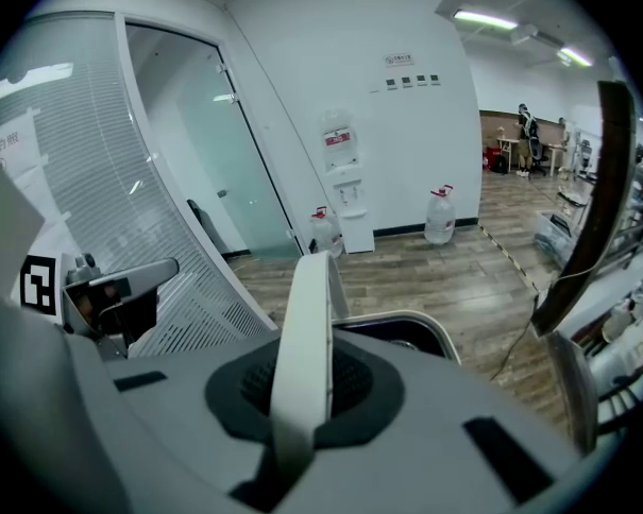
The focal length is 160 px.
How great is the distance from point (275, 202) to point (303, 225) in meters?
0.415

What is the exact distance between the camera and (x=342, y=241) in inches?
65.23

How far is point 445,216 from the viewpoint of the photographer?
1.168 m

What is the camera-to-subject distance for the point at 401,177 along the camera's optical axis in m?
1.290

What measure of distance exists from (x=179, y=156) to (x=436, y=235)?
320.0cm

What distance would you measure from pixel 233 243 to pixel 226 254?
0.331m

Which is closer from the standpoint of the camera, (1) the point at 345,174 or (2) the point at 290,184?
(1) the point at 345,174

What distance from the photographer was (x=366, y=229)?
1423mm

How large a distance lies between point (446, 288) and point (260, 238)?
1887mm

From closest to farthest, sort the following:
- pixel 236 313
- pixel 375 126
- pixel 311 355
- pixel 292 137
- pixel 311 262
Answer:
1. pixel 311 355
2. pixel 311 262
3. pixel 236 313
4. pixel 375 126
5. pixel 292 137

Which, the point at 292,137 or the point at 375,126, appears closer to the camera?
the point at 375,126

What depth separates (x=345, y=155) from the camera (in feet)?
3.698

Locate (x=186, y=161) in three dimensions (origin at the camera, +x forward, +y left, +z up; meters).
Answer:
(1.534, 1.777, 1.244)

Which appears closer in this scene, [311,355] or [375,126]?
[311,355]

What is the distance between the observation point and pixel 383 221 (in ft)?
5.276

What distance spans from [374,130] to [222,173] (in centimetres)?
153.6

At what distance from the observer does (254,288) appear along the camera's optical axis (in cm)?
164.4

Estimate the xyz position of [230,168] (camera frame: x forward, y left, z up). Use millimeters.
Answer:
(1336, 905, 878)

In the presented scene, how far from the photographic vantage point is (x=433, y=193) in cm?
117.1

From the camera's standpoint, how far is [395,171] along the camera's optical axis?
4.164ft

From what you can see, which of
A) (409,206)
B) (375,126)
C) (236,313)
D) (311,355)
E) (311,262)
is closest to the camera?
(311,355)

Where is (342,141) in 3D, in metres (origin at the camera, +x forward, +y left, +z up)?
(1.033, -0.163, 0.856)

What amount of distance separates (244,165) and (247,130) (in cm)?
31.9
